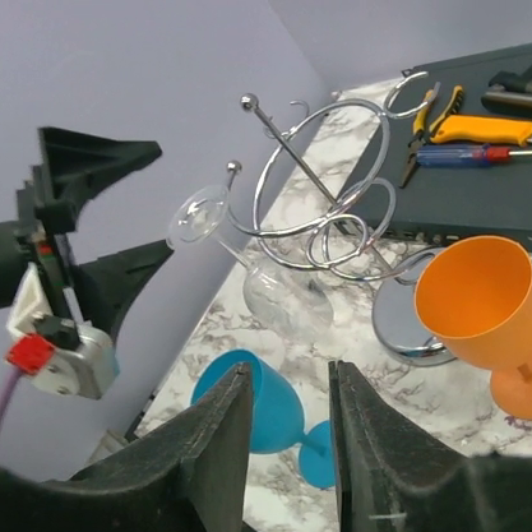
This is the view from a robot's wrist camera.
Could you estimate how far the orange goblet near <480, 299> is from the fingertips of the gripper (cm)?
28.7 cm
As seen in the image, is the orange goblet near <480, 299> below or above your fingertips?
above
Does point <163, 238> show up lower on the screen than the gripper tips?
no
